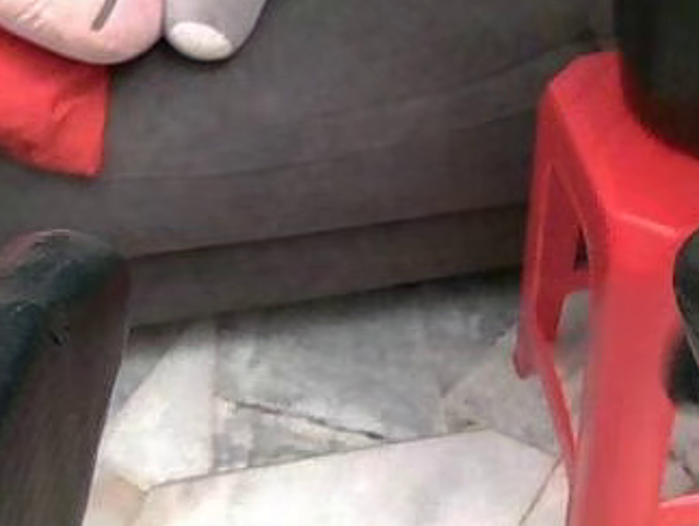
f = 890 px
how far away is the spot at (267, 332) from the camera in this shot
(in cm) Roughly 117.2 cm
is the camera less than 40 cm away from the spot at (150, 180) No
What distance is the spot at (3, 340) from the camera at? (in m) Roughly 0.072 m
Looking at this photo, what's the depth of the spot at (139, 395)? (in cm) Roughly 113.3 cm
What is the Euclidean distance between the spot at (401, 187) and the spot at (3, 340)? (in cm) Roughly 86.2 cm
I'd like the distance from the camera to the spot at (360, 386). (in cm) Roughly 107.9 cm
